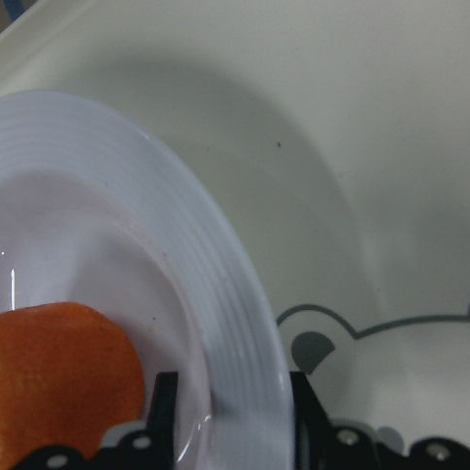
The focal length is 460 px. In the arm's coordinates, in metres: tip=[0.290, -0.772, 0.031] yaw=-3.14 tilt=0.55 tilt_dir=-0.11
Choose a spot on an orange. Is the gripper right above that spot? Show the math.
Orange: at (39, 377)
Spot straight below the gripper: (228, 399)
Gap right in the picture: about -0.050 m
Gap up in the picture: about 0.012 m
Picture right, in the arm's axes = (cos(yaw), sin(yaw)) = (cos(-3.14), sin(-3.14)) = (-1.000, -0.002)
Picture up, in the arm's axes = (-sin(yaw), cos(yaw)) = (0.002, -1.000)
Move = gap right * picture right + gap up * picture up = -0.050 * (-1.000, -0.002) + 0.012 * (0.002, -1.000) = (0.050, -0.012) m
Target = tip + move = (0.290, -0.772) + (0.050, -0.012) = (0.340, -0.784) m
Distance to move = sqrt(0.050^2 + (-0.012)^2) = 0.051 m
Lined up (within 0.02 m)? 0.051 >= 0.02, so no
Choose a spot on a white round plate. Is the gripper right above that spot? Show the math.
White round plate: at (54, 201)
Spot straight below the gripper: (228, 399)
Gap right in the picture: about -0.076 m
Gap up in the picture: about 0.072 m
Picture right, in the arm's axes = (cos(yaw), sin(yaw)) = (cos(-3.14), sin(-3.14)) = (-1.000, -0.002)
Picture up, in the arm's axes = (-sin(yaw), cos(yaw)) = (0.002, -1.000)
Move = gap right * picture right + gap up * picture up = -0.076 * (-1.000, -0.002) + 0.072 * (0.002, -1.000) = (0.076, -0.072) m
Target = tip + move = (0.290, -0.772) + (0.076, -0.072) = (0.366, -0.844) m
Distance to move = sqrt(0.076^2 + (-0.072)^2) = 0.105 m
Lined up (within 0.02 m)? 0.105 >= 0.02, so no
